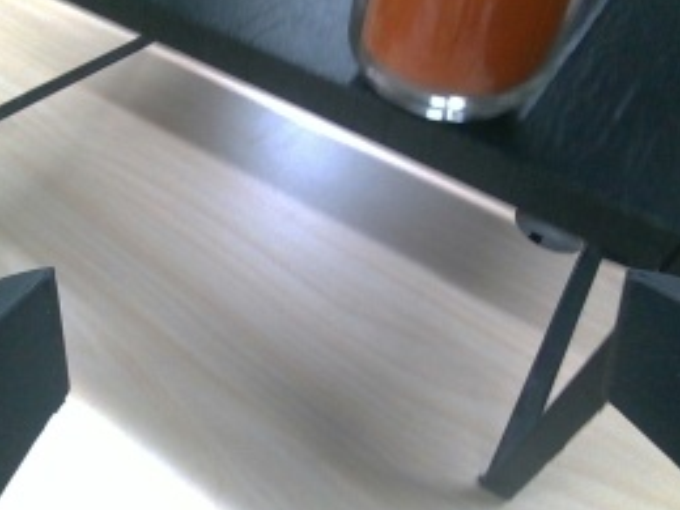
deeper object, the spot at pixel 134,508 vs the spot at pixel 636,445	the spot at pixel 636,445
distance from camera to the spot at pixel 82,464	21.7 cm
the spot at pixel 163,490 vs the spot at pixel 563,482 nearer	the spot at pixel 163,490
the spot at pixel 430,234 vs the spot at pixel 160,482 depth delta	13.3 cm
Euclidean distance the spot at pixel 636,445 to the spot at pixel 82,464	24.2 cm
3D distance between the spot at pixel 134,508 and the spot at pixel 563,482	17.8 cm
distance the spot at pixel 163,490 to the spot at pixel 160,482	0.3 cm
